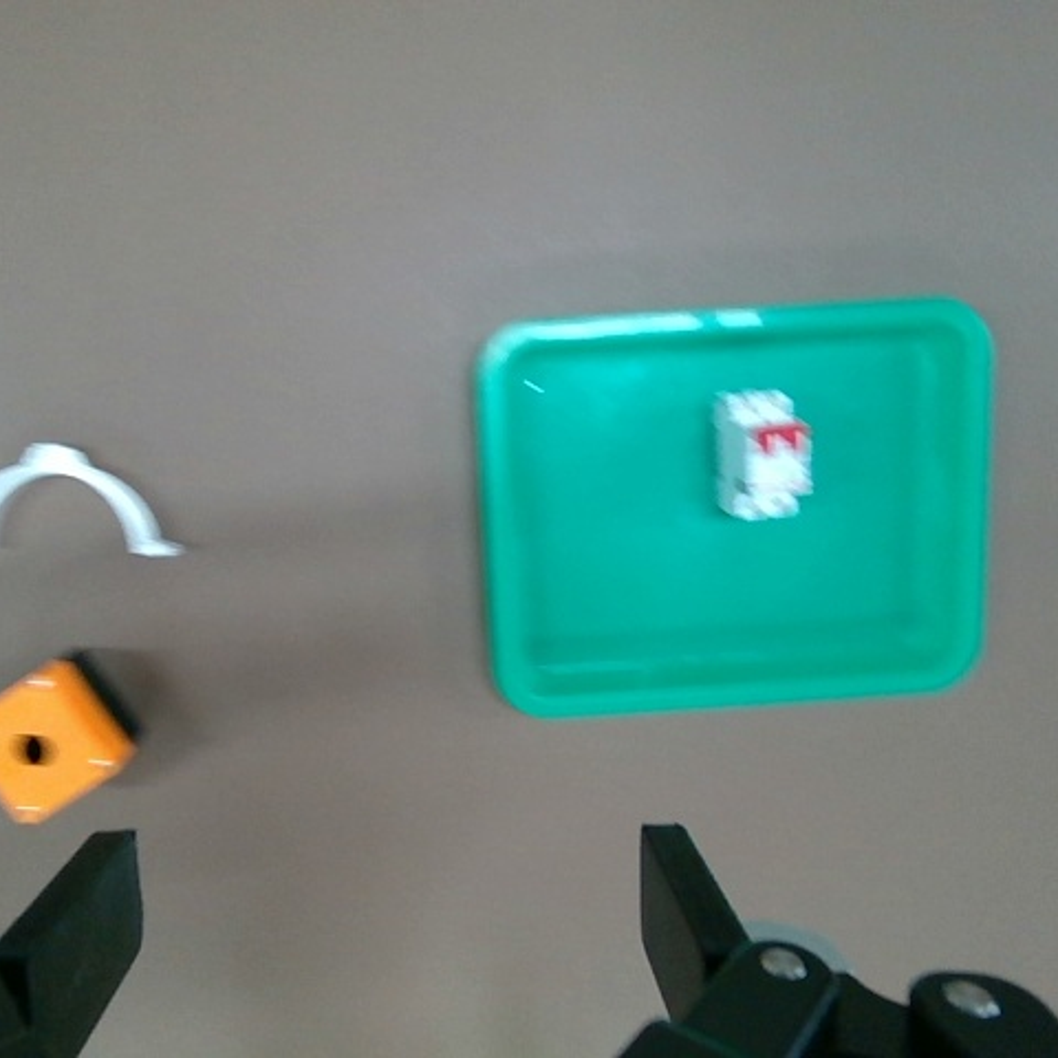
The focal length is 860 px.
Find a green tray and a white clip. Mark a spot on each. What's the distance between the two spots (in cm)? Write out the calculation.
Green tray: pixel (640, 600), depth ≈ 59.4 cm
White clip: pixel (47, 461), depth ≈ 56.2 cm
Difference across the image ≈ 41.0 cm
Depth difference = 59.4 − 56.2 = 3.2 cm
Distance = √(difference across the image² + depth difference²) = √(41.0² + 3.2²) = 41.1 cm
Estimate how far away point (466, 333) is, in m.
0.564
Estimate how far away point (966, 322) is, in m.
0.538
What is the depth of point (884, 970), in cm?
64.0
